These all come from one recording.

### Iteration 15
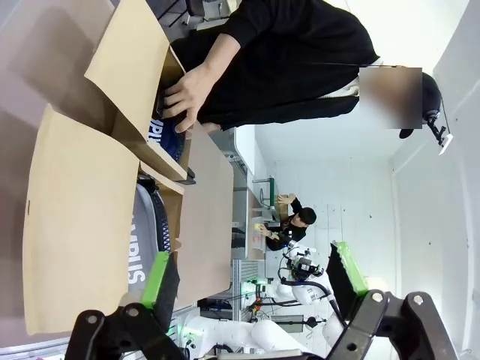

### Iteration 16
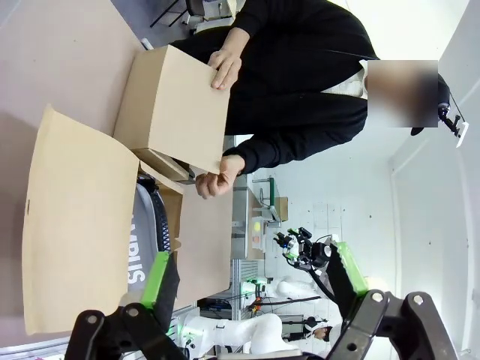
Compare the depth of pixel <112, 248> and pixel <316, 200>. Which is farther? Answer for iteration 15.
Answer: Pixel <316, 200>
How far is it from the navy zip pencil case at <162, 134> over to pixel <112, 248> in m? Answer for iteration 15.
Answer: About 0.30 metres
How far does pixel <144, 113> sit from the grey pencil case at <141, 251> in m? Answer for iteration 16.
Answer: About 0.24 metres
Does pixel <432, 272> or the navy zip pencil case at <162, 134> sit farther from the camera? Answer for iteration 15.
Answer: Pixel <432, 272>
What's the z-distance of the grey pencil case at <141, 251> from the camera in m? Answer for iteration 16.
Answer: About 0.44 metres
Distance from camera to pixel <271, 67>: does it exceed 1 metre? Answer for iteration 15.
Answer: No
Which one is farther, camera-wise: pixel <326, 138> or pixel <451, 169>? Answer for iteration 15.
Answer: Pixel <326, 138>
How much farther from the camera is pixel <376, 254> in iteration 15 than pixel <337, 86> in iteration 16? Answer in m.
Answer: 2.50 metres
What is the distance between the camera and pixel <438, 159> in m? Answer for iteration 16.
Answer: About 2.35 metres
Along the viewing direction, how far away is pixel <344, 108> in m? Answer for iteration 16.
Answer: About 0.75 metres
